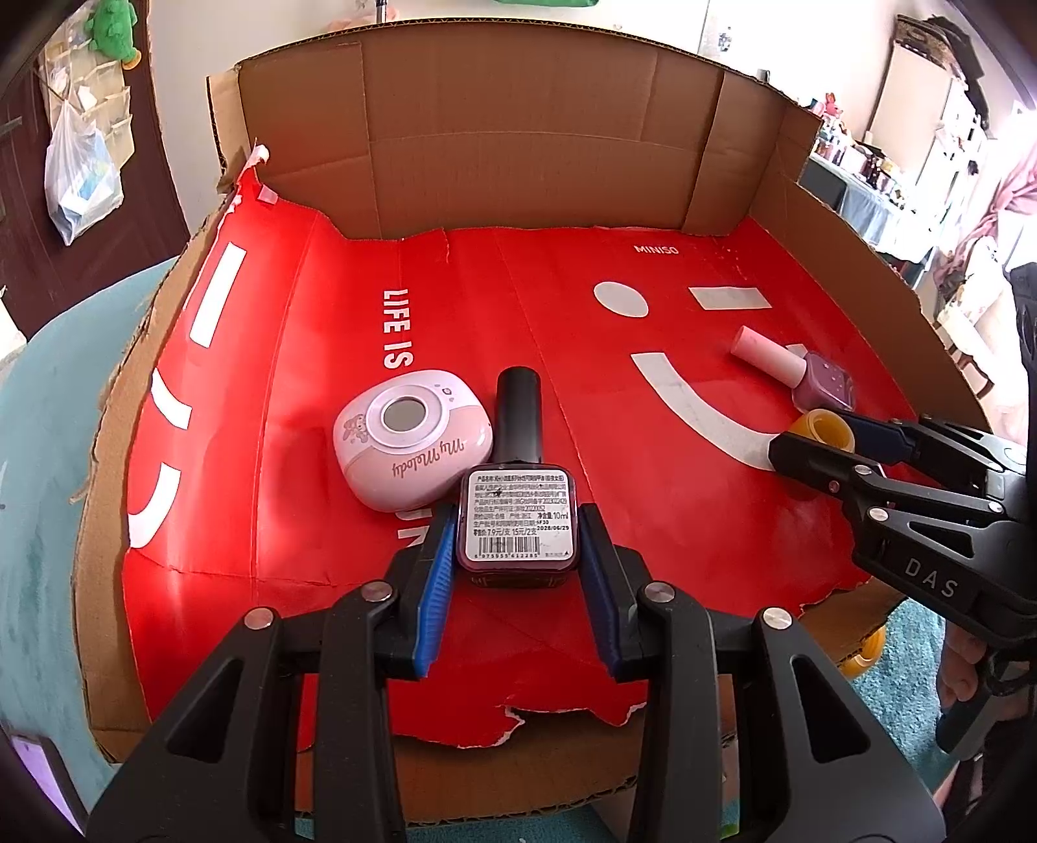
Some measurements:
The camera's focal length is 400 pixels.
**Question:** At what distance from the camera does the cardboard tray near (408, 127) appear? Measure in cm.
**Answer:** That's 17.1 cm.

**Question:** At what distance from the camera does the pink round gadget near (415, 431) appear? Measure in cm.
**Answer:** That's 12.0 cm.

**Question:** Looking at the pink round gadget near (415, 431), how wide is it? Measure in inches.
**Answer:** About 2.0 in.

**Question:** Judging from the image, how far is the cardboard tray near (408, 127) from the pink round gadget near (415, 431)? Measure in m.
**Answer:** I'd say 0.171 m.

